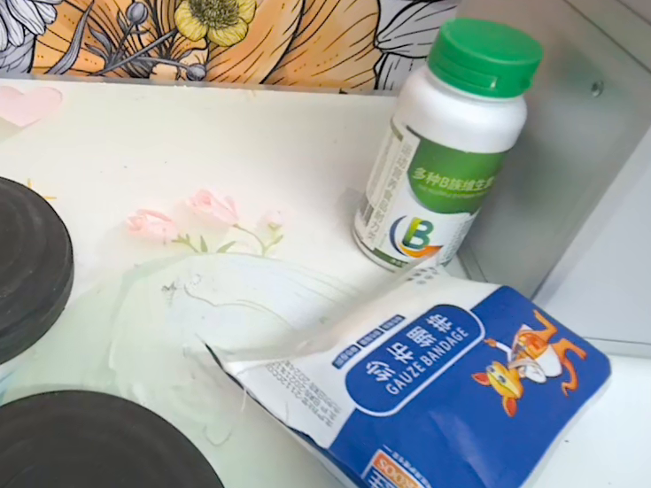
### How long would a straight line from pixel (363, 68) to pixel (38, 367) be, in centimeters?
Around 35.2 cm, point to point.

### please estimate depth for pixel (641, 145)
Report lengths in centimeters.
About 24.0 cm.

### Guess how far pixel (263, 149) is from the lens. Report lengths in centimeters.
I'd say 37.8 cm.

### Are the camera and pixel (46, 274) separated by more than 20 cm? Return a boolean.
True

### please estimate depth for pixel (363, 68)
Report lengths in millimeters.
It's 494 mm away.

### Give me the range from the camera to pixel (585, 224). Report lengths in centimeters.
Estimated at 26.3 cm.

